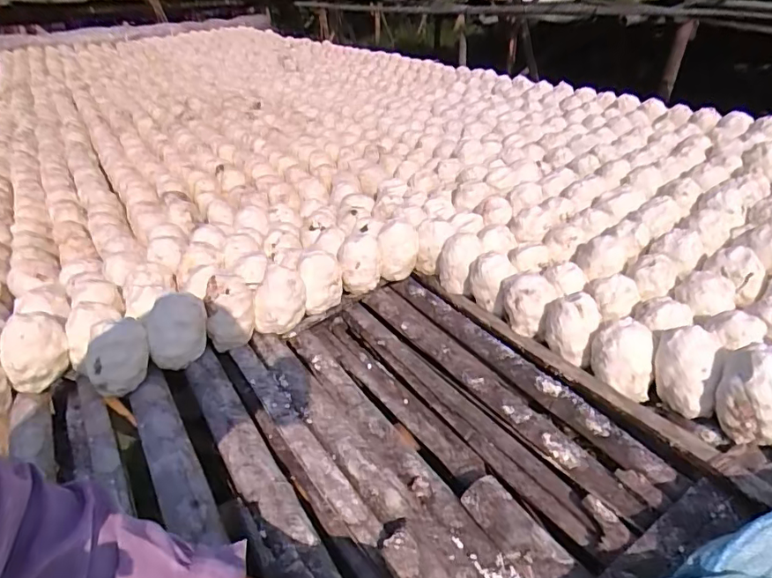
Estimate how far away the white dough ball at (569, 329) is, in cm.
72.3
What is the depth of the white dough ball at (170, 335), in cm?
73.1
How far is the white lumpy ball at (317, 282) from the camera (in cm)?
86.5
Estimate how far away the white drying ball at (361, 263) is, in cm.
89.2
